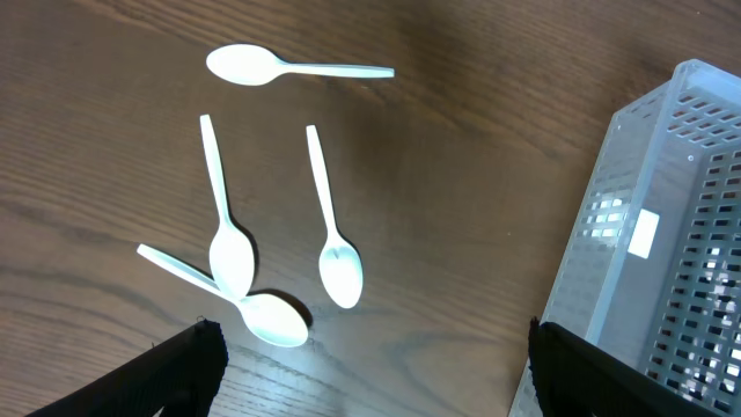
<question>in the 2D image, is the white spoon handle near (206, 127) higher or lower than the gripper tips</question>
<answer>higher</answer>
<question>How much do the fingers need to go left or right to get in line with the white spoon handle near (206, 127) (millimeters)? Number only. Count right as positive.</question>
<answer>-153</answer>
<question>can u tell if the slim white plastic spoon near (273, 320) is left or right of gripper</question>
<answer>left</answer>
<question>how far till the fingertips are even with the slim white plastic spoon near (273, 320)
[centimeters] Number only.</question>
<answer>18.1</answer>
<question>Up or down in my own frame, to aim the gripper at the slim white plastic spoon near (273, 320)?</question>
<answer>down</answer>
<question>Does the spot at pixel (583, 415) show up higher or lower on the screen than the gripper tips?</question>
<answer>lower</answer>
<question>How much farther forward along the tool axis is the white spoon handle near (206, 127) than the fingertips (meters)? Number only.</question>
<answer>0.269</answer>
